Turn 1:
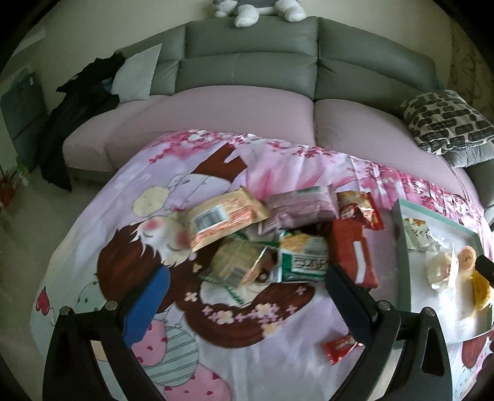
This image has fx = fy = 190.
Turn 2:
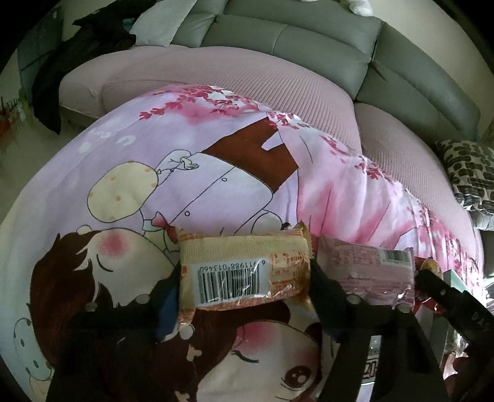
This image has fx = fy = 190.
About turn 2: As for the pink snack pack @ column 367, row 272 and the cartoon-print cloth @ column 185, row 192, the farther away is the cartoon-print cloth.
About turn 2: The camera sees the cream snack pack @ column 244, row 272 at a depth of 3.7 inches.
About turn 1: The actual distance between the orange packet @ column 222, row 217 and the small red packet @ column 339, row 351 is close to 7.9 inches.
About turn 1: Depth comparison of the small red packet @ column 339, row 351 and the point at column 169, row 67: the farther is the point at column 169, row 67.
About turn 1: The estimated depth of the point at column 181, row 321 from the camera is 6.6 inches.
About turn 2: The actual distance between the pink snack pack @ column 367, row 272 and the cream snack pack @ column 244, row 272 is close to 3.5 inches.
